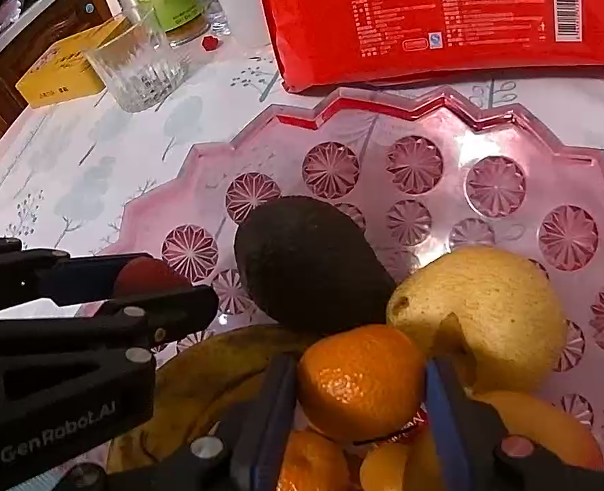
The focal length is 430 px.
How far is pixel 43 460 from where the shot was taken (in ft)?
0.226

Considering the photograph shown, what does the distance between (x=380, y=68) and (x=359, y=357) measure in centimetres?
22.9

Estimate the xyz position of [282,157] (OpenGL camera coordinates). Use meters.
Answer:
(-0.011, 0.046, -0.217)

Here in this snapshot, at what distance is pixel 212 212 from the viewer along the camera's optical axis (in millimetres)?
217

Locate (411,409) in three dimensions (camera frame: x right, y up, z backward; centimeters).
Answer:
(3.0, -4.7, -11.1)

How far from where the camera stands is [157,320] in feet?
0.446

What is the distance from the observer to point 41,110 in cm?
49.4

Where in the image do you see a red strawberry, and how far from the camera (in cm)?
(145, 275), 16.2 cm

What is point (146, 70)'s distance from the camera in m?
0.364

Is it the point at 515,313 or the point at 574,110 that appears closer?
the point at 515,313

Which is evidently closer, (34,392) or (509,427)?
(34,392)

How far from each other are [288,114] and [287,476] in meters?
0.169

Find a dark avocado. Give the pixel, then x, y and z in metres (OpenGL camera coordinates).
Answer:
(310, 268), at (0.004, -0.010, -0.172)

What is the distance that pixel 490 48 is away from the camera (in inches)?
9.82

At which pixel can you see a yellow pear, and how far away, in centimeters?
(483,313), 13.3 centimeters

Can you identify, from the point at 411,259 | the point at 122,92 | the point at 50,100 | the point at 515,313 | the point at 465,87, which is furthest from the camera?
the point at 50,100

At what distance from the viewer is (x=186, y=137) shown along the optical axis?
34.2 cm

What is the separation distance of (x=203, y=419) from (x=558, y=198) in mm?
183

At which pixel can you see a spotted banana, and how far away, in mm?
[207, 382], 169 mm

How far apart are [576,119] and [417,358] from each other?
24.2cm

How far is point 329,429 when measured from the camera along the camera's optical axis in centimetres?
11.3
